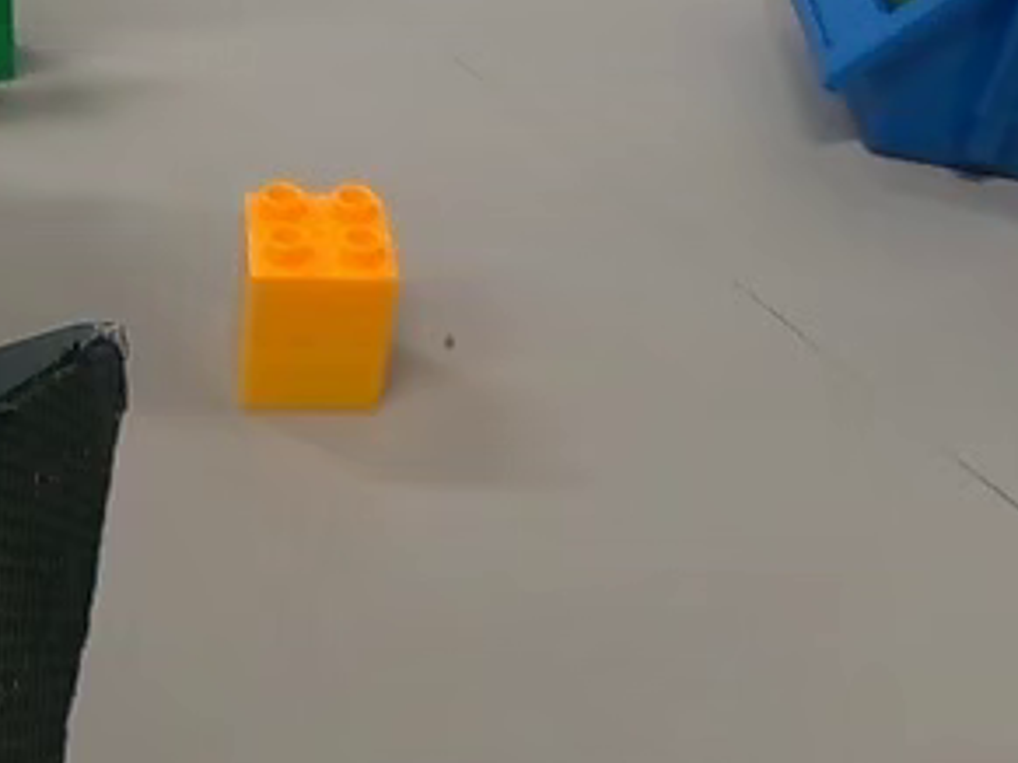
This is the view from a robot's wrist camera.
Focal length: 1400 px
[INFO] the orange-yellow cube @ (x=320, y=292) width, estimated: 3.1 centimeters
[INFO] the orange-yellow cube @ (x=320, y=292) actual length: 4.7 centimeters
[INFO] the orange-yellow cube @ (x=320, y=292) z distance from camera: 28.4 centimeters
